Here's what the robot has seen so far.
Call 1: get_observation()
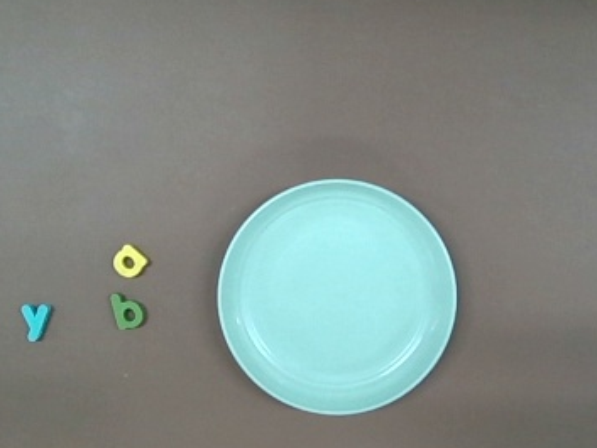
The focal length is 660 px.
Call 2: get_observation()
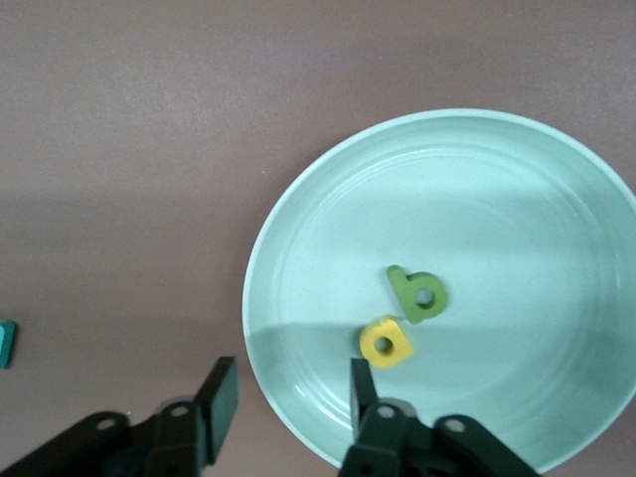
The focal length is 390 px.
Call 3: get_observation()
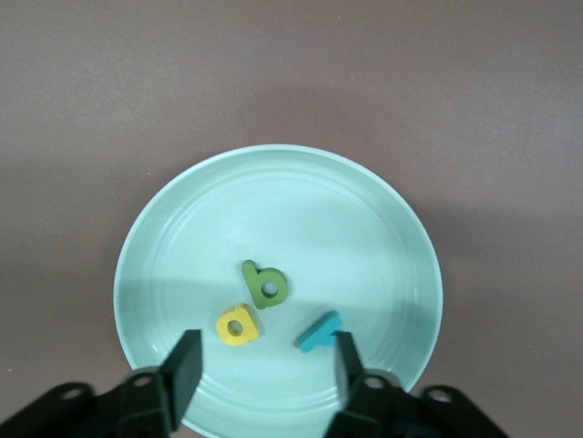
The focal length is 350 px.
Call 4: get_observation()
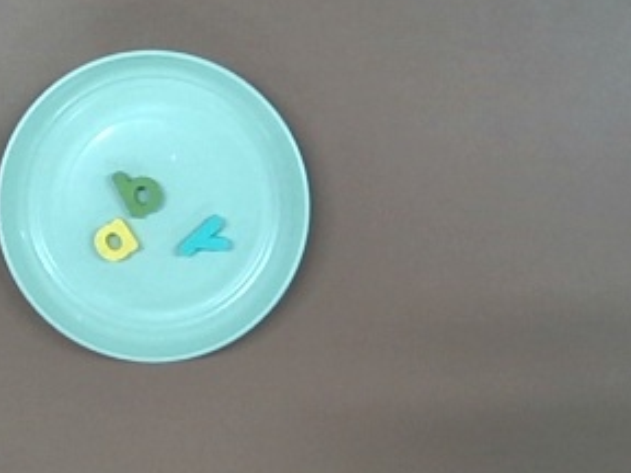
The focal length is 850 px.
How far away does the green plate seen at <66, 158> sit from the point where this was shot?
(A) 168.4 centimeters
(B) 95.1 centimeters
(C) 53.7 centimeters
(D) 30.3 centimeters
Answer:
C
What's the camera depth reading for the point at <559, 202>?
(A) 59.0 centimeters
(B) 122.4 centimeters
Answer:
A
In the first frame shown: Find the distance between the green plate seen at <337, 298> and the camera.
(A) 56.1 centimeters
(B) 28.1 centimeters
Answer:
A
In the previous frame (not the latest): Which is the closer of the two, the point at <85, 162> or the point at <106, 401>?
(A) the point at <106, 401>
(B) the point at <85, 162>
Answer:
A
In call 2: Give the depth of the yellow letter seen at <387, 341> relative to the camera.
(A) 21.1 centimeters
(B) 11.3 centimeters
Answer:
A
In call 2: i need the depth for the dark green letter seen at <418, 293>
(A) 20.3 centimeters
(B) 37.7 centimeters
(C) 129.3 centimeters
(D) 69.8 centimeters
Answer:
A
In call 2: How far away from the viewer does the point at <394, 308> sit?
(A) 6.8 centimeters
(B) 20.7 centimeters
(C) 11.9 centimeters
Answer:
B
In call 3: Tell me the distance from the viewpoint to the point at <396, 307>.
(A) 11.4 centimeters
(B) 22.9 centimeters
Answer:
B
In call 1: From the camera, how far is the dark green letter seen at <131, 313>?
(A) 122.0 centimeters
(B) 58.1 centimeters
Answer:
B
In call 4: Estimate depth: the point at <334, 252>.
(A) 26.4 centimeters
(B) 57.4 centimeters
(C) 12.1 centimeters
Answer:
B
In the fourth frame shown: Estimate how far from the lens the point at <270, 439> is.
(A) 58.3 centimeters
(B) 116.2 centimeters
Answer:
A
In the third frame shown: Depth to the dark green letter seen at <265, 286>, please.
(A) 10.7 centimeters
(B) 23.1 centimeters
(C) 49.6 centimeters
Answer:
B
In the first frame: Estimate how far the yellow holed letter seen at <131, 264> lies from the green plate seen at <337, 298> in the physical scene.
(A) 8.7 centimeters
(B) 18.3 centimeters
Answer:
B
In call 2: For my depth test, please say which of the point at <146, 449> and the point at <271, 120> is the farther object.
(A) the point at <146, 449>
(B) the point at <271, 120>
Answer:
B
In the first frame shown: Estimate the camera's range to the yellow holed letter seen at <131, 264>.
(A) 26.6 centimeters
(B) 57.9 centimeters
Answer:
B
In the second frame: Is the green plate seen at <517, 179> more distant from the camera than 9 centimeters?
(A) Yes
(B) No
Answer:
A
